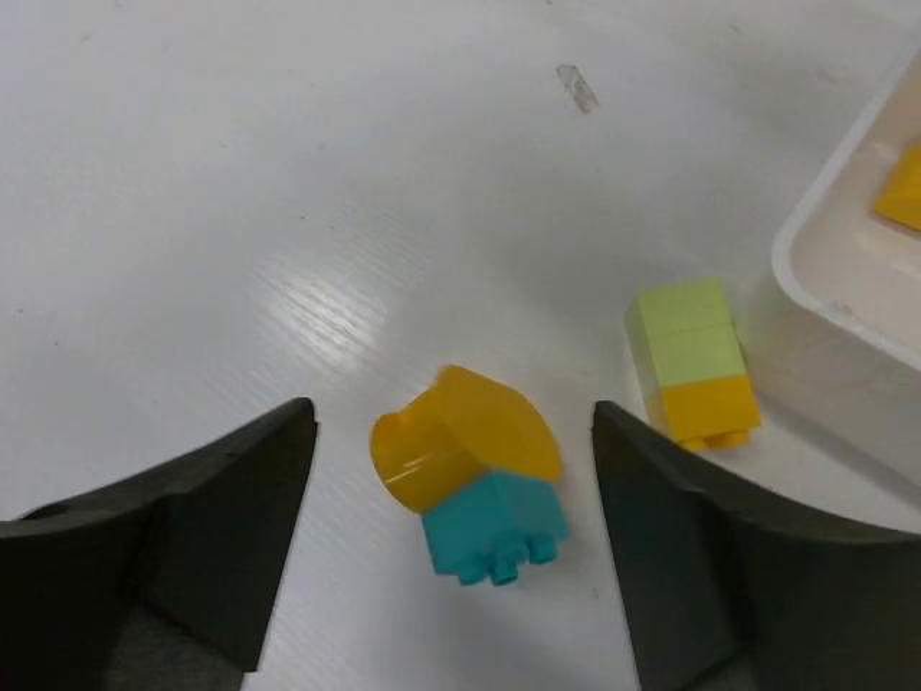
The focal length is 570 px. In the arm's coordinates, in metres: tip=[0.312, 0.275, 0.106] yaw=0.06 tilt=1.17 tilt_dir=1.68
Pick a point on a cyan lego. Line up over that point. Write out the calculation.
Cyan lego: at (504, 521)
Where the gripper would land: (462, 426)
Error right in the picture: about 0.011 m
Error up in the picture: about -0.028 m
Picture right, in the arm's axes = (cos(yaw), sin(yaw)) = (cos(0.06), sin(0.06)) = (0.998, 0.060)
Picture up, in the arm's axes = (-sin(yaw), cos(yaw)) = (-0.060, 0.998)
Move = error right * picture right + error up * picture up = 0.011 * (0.998, 0.060) + (-0.028) * (-0.060, 0.998) = (0.013, -0.027) m
New position = tip + move = (0.312, 0.275) + (0.013, -0.027) = (0.325, 0.248) m
Length of the move = sqrt(0.013^2 + (-0.027)^2) = 0.030 m
Already lined up (within 0.02 m)? 0.030 >= 0.02, so no
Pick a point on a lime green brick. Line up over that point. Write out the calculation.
Lime green brick: at (701, 353)
Where the gripper would land: (462, 426)
Error right in the picture: about 0.081 m
Error up in the picture: about 0.030 m
Picture right, in the arm's axes = (cos(yaw), sin(yaw)) = (cos(0.06), sin(0.06)) = (0.998, 0.060)
Picture up, in the arm's axes = (-sin(yaw), cos(yaw)) = (-0.060, 0.998)
Move = error right * picture right + error up * picture up = 0.081 * (0.998, 0.060) + 0.030 * (-0.060, 0.998) = (0.079, 0.035) m
New position = tip + move = (0.312, 0.275) + (0.079, 0.035) = (0.391, 0.310) m
Length of the move = sqrt(0.079^2 + 0.035^2) = 0.086 m
Already lined up (within 0.02 m)? 0.086 >= 0.02, so no
